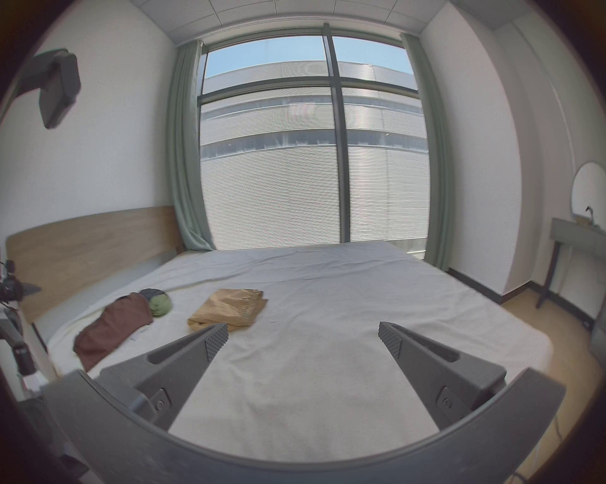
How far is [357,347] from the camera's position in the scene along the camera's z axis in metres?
0.379

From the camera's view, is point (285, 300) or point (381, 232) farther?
point (381, 232)

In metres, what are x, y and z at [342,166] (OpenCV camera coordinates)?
(0.365, -0.682, 1.362)

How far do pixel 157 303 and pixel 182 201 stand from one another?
1091mm

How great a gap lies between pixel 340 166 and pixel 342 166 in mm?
39

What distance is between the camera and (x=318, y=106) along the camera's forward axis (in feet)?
4.293

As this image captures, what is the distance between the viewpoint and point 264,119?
131.7 cm

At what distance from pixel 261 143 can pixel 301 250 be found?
1.062 m

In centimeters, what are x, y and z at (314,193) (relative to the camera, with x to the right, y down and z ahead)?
(11.9, -46.6, 150.3)

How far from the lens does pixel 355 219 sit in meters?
1.489

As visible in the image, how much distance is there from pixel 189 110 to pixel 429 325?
2233 mm

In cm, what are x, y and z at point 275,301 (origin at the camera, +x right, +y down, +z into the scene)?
(-10.8, 23.9, 63.4)

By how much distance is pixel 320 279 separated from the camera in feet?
2.630

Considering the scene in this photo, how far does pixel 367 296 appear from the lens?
2.017 feet

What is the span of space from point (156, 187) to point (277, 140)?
1201mm

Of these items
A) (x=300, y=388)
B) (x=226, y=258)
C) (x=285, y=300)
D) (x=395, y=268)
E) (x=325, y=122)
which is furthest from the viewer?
(x=325, y=122)

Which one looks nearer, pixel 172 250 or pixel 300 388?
pixel 300 388

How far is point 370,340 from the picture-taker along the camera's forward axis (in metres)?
0.396

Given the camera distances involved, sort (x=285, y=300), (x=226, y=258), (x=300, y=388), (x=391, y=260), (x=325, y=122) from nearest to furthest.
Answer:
(x=300, y=388) → (x=285, y=300) → (x=391, y=260) → (x=226, y=258) → (x=325, y=122)

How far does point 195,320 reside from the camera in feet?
1.510

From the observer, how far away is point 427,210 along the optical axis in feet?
4.710

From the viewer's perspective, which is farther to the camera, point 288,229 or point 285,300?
point 288,229

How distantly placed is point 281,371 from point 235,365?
125mm
